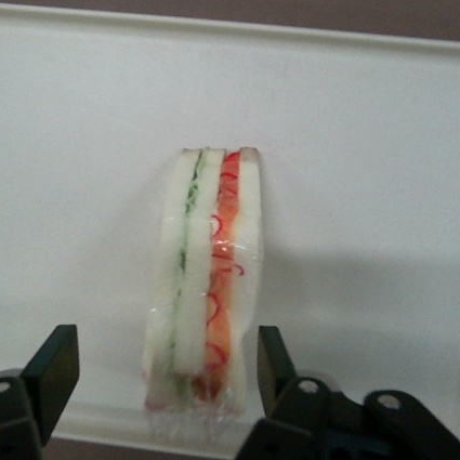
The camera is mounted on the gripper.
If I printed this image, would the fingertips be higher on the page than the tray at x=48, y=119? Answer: no
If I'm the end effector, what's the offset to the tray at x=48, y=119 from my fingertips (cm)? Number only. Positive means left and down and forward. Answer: +8.4, -8.9, +11.7
